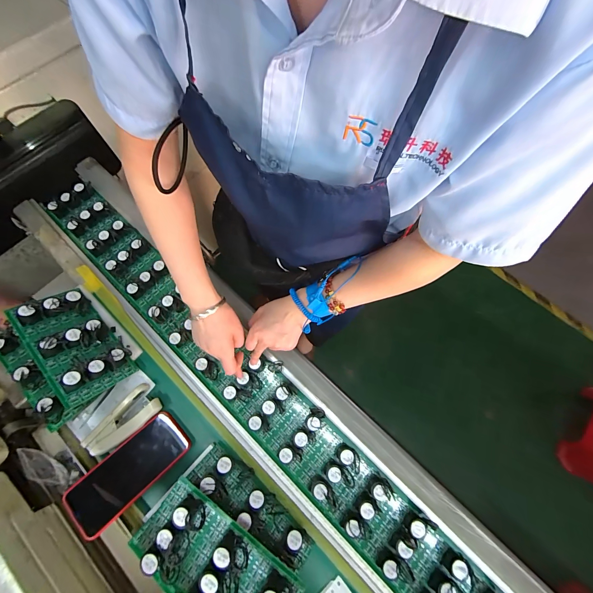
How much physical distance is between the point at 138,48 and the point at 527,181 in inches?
12.49

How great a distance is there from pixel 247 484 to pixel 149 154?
0.472m

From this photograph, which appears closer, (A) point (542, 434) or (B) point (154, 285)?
(B) point (154, 285)

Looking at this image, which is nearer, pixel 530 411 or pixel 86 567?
pixel 86 567

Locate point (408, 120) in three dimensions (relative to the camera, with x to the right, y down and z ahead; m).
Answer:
(0.070, -0.109, 0.174)

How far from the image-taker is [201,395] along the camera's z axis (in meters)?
0.483

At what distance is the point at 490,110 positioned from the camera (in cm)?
16.2

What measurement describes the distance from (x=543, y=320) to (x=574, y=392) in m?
0.325

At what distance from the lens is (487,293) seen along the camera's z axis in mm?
1329

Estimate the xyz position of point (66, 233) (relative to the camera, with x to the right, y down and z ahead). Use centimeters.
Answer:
(-48.0, -13.2, 58.4)

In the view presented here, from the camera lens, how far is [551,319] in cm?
131.1

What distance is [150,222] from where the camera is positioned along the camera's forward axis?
36.0 centimetres

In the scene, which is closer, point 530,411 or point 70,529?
point 70,529

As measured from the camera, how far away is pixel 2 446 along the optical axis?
0.483m

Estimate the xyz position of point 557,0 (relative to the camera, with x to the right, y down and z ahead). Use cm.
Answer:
(11.4, -12.9, 12.2)

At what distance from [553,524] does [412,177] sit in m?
1.364

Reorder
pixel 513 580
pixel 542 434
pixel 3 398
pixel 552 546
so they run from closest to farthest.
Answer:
pixel 513 580 → pixel 3 398 → pixel 552 546 → pixel 542 434

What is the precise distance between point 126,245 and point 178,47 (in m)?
0.474

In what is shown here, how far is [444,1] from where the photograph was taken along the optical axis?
119mm

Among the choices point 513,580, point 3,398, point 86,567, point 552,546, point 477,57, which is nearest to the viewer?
point 477,57

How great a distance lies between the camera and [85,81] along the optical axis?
1.848 ft

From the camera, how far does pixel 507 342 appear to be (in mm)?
1252

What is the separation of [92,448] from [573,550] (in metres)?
1.439
